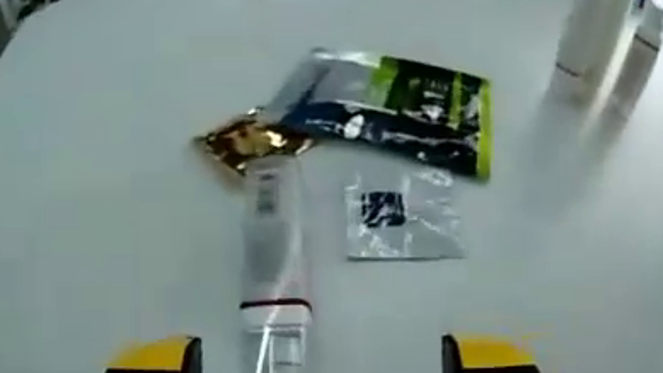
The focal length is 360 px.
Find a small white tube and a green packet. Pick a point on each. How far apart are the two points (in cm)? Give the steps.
Small white tube: at (278, 315), depth ≈ 13.0 cm
Green packet: at (421, 111), depth ≈ 24.4 cm
Offset across the image ≈ 13.6 cm
Depth offset = 24.4 - 13.0 = 11.4 cm
Straight-line distance = √(offset across the image² + depth offset²) = √(13.6² + 11.4²) = 17.7 cm
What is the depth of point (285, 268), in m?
0.142
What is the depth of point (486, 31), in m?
0.341
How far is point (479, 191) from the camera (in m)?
0.197
